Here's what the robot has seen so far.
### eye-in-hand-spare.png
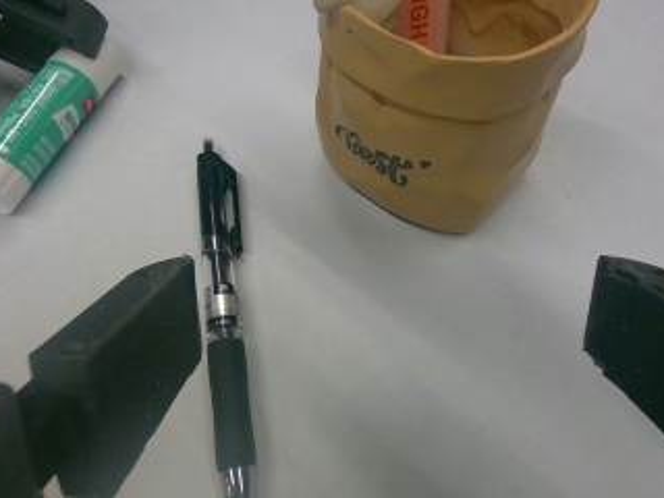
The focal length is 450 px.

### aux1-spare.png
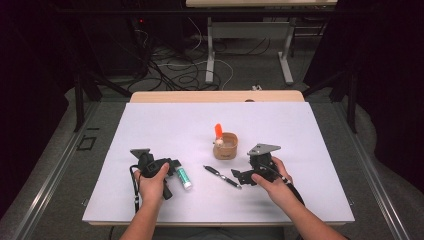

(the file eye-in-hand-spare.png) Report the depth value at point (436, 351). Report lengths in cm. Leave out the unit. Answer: 14.5
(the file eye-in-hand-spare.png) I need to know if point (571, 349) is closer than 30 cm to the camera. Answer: yep
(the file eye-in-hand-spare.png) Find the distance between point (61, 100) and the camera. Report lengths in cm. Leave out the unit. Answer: 20.2
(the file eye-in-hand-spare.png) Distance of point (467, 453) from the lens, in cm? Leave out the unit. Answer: 12.9
